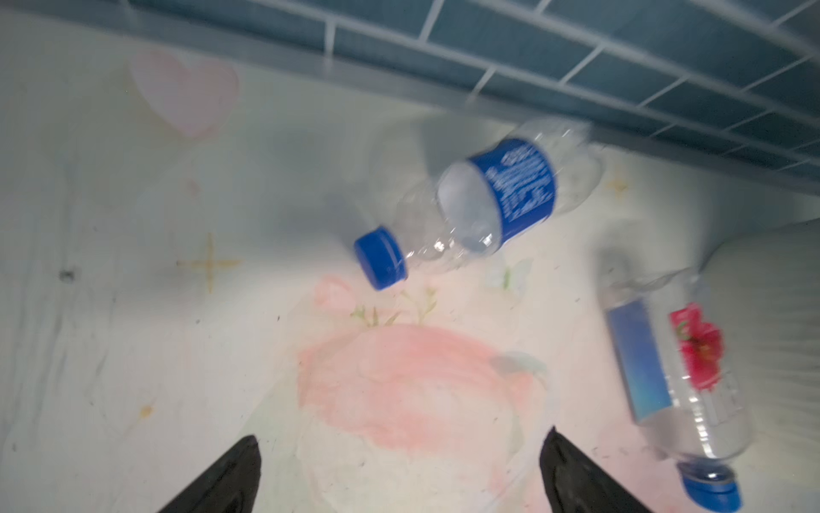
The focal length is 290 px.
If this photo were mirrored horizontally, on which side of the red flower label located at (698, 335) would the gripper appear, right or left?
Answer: right
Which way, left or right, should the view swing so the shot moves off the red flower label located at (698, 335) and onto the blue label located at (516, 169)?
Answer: left
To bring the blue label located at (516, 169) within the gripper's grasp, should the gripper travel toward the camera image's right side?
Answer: yes
